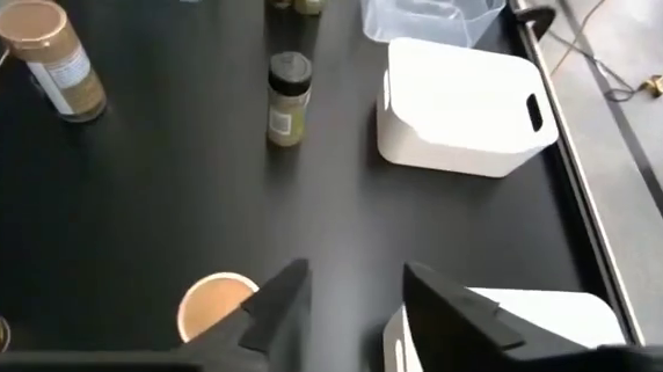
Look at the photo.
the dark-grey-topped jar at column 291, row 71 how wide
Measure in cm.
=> Just about 4.1 cm.
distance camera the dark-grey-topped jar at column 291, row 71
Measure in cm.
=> Somewhere near 37.3 cm.
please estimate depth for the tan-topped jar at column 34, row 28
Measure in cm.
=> Around 34.0 cm.
